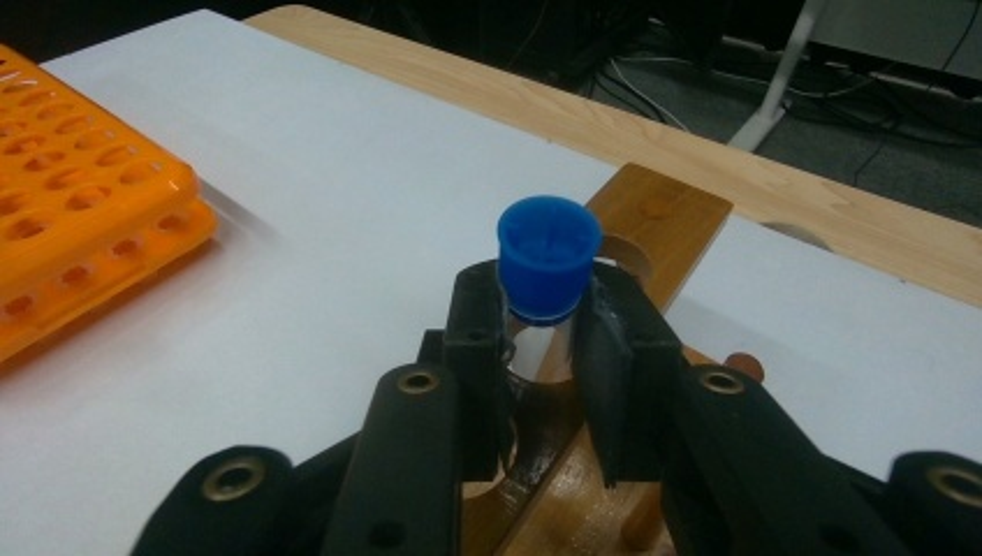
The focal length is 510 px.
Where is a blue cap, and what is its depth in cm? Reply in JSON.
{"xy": [547, 225], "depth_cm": 7.4}
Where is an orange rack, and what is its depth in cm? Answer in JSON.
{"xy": [103, 211], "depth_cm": 20.6}
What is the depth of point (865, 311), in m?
0.227
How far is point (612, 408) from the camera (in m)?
0.077
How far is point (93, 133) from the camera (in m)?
0.248
